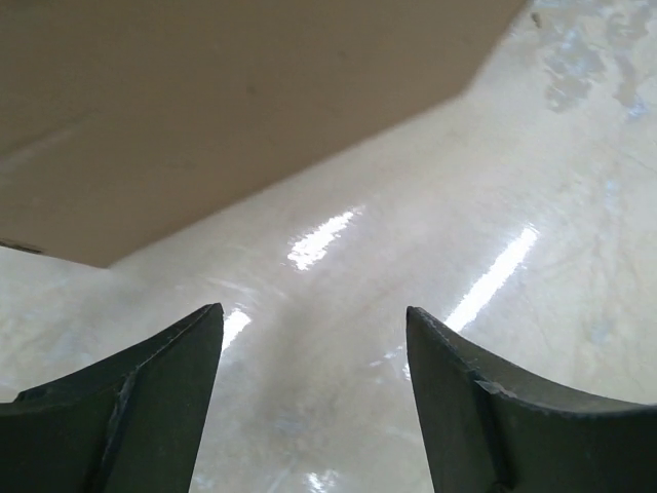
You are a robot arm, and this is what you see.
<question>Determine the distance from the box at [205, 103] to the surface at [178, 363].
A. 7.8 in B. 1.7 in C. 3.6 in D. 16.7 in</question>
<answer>C</answer>
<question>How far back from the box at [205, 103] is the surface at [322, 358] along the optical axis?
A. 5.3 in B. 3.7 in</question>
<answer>B</answer>
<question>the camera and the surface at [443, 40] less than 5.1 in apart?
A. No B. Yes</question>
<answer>A</answer>
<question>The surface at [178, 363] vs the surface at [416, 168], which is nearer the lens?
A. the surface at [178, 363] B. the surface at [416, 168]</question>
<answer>A</answer>
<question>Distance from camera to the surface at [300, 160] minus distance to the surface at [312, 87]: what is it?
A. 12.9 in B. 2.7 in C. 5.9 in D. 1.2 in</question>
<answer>B</answer>
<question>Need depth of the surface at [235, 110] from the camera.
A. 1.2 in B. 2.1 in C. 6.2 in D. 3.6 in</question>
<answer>C</answer>
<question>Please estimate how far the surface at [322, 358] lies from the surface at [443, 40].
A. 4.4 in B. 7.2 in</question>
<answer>B</answer>
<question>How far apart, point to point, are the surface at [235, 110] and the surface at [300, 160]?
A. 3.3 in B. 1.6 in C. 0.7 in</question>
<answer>A</answer>
